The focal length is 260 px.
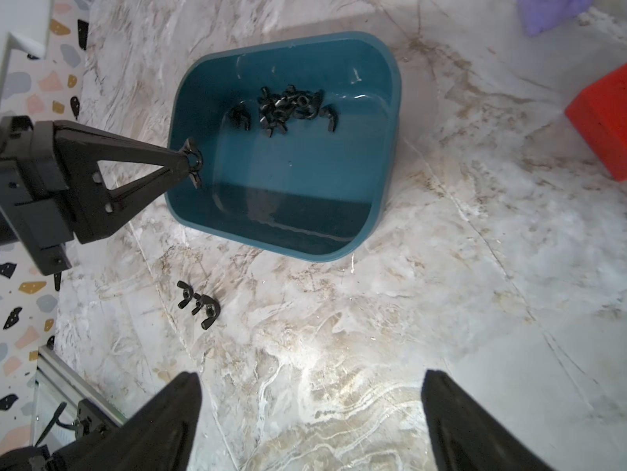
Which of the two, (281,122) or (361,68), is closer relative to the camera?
(361,68)

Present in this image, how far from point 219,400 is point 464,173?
1.165 ft

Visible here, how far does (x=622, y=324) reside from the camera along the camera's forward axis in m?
0.170

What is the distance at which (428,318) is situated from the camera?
22.2 cm

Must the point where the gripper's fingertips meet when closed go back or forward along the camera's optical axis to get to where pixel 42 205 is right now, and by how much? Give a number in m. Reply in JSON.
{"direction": "forward", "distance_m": 0.041}

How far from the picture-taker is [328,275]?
26.5 centimetres

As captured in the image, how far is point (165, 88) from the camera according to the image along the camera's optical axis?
1.303ft

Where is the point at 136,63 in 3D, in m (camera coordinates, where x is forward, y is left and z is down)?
(0.436, 0.295, -0.266)

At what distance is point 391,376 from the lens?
234 millimetres

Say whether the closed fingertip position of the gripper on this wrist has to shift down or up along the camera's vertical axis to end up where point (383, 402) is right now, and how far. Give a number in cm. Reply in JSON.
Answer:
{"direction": "down", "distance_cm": 9.0}

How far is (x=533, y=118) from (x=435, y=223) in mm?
96

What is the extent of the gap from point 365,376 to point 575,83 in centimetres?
26.6

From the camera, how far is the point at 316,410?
0.267m

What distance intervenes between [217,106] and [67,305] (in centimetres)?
51.0

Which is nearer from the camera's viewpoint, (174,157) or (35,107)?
(174,157)

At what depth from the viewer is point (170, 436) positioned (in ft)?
0.257

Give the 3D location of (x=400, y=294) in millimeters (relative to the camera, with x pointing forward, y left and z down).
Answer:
(233, -77, 49)

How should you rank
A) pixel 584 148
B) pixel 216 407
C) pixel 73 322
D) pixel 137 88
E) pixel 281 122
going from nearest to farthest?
pixel 584 148
pixel 281 122
pixel 216 407
pixel 137 88
pixel 73 322

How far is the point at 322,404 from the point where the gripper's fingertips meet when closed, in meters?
0.199

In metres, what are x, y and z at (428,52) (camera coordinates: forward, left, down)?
(0.228, -0.100, -0.148)

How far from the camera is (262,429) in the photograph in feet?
0.973

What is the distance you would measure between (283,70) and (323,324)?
0.770 feet

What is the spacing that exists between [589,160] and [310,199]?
213mm

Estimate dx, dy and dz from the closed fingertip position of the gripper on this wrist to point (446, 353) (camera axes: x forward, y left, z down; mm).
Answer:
(120, -108, 39)

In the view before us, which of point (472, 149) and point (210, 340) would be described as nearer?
point (472, 149)

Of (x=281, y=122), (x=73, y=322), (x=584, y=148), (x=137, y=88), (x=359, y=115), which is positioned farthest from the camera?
(x=73, y=322)

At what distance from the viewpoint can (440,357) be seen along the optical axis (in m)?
0.217
